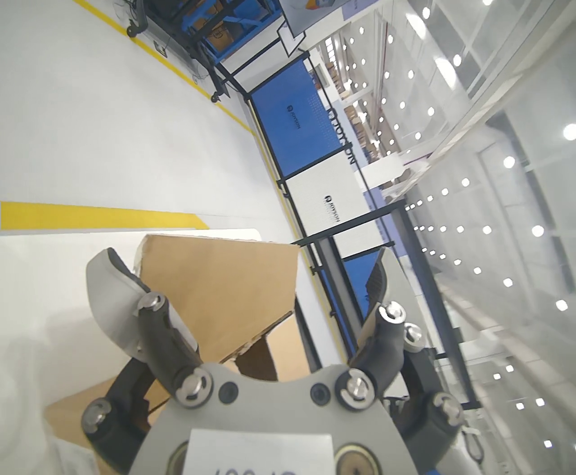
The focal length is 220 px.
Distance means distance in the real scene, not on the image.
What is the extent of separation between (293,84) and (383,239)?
2.524 m

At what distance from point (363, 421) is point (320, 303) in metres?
3.212

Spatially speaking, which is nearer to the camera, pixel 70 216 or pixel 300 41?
pixel 70 216

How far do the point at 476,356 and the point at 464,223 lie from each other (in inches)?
122.49

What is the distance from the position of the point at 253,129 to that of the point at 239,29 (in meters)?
1.139

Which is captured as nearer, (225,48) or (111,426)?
(111,426)

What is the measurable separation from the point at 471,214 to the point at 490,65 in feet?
10.539

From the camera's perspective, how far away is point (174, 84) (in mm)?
1776

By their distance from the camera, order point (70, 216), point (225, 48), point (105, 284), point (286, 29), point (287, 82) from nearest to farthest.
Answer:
1. point (105, 284)
2. point (70, 216)
3. point (286, 29)
4. point (225, 48)
5. point (287, 82)

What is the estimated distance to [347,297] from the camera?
38.55 inches

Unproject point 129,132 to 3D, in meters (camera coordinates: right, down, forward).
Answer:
(-0.837, -0.630, 1.195)

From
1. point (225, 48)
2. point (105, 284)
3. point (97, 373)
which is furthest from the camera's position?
point (225, 48)

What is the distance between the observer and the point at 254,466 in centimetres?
4.5

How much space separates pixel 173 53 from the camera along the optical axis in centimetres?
193.1

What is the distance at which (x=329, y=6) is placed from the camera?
190.7cm

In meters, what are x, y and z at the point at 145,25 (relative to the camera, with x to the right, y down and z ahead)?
(-0.929, -1.547, 1.402)

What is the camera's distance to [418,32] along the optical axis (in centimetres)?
360.5

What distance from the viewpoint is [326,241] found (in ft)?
3.315

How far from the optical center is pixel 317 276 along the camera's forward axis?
3278mm

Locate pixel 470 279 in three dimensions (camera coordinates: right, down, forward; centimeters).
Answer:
(496.0, 95.8, 524.5)

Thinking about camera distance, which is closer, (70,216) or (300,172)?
(70,216)

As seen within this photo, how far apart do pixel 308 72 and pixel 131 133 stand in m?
2.779

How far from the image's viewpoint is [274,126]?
3.204 m
